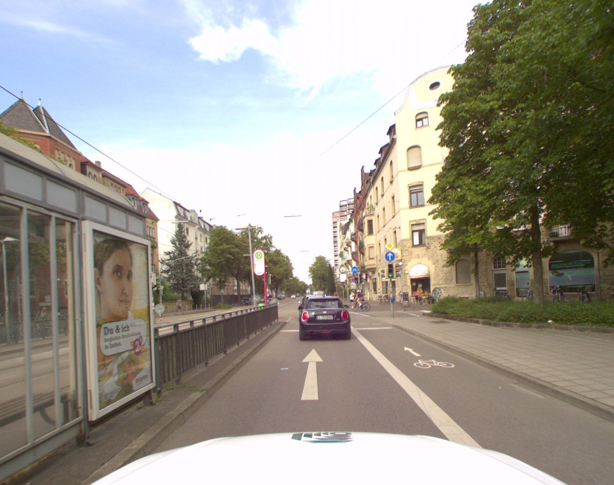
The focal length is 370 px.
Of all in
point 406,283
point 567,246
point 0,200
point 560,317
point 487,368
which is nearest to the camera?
point 0,200

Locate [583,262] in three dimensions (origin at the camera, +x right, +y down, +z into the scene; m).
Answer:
(22.28, 1.68, 28.97)

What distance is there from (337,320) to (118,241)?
808 cm

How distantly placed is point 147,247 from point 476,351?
23.2 ft

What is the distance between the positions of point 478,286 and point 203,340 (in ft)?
79.9

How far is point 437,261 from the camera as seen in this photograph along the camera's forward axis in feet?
104

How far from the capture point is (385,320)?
1860 centimetres

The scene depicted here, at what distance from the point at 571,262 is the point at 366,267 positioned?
25.9m

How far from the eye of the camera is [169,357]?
5277mm

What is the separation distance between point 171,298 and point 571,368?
45.0 m

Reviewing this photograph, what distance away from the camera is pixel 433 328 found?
12.7m

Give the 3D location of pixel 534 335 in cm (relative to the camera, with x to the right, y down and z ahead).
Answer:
(610, 246, 941)

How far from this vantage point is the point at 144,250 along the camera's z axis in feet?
15.4

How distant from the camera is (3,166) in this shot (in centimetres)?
275

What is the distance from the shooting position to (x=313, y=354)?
868 centimetres

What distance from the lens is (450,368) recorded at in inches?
264

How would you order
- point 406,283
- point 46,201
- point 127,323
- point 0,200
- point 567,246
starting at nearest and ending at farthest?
1. point 0,200
2. point 46,201
3. point 127,323
4. point 567,246
5. point 406,283

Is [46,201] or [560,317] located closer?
[46,201]

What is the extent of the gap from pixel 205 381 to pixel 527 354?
631cm

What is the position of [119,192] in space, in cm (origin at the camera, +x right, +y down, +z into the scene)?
(-229, -58, 471)

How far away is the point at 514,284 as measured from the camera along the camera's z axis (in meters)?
27.7

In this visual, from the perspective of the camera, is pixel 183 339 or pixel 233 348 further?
pixel 233 348

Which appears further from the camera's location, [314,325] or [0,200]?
[314,325]
